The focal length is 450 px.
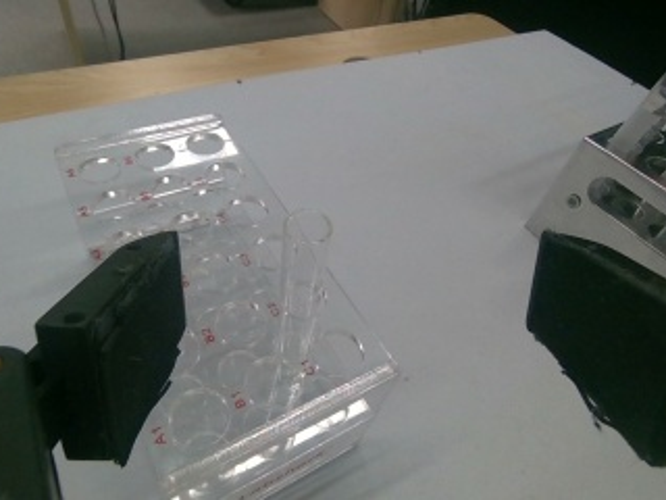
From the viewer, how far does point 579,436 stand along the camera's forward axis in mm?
220

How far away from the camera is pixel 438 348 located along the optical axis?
23.9cm

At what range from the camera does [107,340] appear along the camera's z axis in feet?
0.215

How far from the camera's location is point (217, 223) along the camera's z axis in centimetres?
18.0

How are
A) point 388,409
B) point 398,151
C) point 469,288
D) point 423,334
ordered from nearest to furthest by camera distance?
point 388,409 → point 423,334 → point 469,288 → point 398,151

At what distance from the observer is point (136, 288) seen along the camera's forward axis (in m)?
0.074

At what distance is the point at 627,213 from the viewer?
0.262 meters

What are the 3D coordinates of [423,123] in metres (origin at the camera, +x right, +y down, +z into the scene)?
(0.075, -0.105, 0.379)

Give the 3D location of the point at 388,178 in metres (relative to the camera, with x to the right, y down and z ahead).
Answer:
(0.039, -0.052, 0.326)

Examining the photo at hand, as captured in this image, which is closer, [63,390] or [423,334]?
[63,390]

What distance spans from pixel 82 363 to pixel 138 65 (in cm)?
42.5

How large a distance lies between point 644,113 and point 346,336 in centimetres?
20.7

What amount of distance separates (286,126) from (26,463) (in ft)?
1.070

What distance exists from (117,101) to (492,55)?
38.0 centimetres

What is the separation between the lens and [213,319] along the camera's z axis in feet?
0.498

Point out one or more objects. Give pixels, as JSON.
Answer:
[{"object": "clear rack", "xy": [213, 303]}]

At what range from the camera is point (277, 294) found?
0.163 metres

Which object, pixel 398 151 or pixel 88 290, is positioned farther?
pixel 398 151
